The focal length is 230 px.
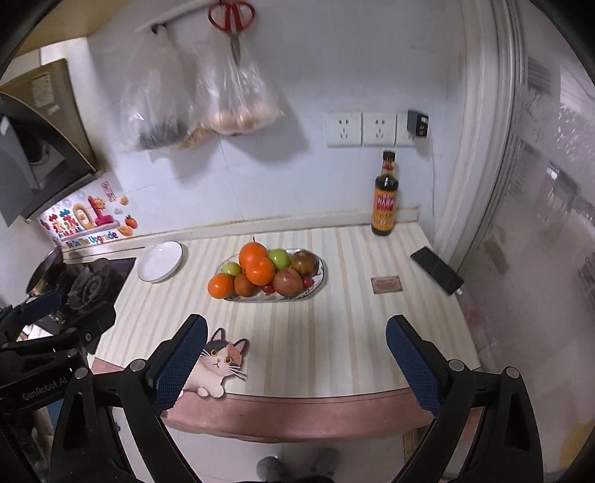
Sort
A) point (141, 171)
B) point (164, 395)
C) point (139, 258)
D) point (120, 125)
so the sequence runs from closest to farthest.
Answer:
point (164, 395), point (120, 125), point (141, 171), point (139, 258)

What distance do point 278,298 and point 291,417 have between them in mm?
268

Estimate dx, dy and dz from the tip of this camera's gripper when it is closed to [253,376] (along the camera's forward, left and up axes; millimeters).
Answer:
(276, 85, -208)

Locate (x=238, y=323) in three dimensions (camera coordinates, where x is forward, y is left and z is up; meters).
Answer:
(0.497, 0.130, -0.161)

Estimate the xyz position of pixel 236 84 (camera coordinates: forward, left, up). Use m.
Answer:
(0.340, 0.112, 0.319)

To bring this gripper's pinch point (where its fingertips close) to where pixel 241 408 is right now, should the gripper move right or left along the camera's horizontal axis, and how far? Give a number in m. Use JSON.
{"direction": "left", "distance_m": 0.103}

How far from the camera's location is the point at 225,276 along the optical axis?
50.3cm

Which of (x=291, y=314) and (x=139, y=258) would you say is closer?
(x=291, y=314)

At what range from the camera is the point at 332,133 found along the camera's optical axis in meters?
0.498

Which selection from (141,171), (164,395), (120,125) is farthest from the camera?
(141,171)

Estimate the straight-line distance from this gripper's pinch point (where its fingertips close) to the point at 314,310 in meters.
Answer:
0.384

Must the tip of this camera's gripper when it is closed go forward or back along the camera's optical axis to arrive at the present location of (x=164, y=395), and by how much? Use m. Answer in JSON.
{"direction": "back", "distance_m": 0.064}

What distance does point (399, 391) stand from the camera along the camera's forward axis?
342mm

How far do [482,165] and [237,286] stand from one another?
647mm

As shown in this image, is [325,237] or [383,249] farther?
[325,237]

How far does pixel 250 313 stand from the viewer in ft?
1.681

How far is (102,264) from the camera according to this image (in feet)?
2.130

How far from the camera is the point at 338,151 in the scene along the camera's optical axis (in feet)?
1.753

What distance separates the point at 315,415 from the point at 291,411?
0.146 ft

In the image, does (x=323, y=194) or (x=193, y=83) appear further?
(x=323, y=194)

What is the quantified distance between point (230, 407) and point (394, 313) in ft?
1.295

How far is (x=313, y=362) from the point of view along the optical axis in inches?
16.32

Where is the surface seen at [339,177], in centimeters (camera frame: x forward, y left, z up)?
(59.0, -11.7, 20.3)

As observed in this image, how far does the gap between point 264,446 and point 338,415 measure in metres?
0.845

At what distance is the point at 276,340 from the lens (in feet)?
1.501

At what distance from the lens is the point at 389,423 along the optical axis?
30.1 centimetres

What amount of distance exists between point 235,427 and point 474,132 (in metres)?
0.775
